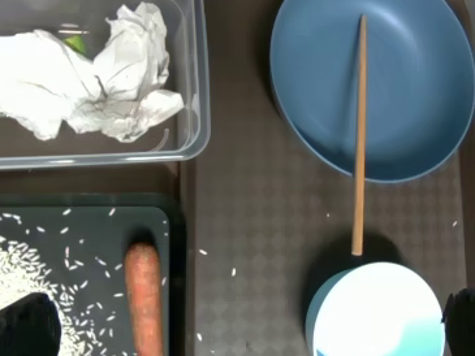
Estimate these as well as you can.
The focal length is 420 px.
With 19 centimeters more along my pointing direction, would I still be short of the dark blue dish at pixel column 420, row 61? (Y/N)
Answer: Y
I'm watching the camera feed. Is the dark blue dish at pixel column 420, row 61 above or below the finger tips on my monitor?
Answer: above
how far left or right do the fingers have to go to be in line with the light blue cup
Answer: right by 11.7 centimeters
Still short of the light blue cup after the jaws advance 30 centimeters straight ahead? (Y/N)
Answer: N
